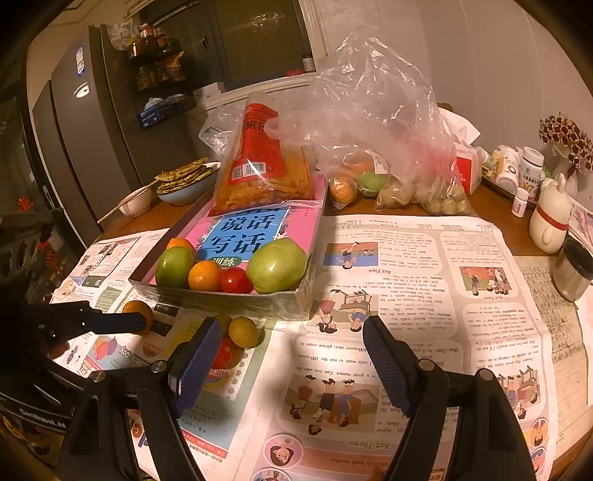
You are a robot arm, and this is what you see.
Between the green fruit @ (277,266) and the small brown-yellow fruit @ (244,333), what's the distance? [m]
0.064
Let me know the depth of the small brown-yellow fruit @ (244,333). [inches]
6.9
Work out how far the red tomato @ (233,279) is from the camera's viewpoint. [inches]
8.2
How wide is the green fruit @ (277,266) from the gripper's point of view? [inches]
1.8
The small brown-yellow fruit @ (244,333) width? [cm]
2.9
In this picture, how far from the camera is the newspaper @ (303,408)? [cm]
13.8
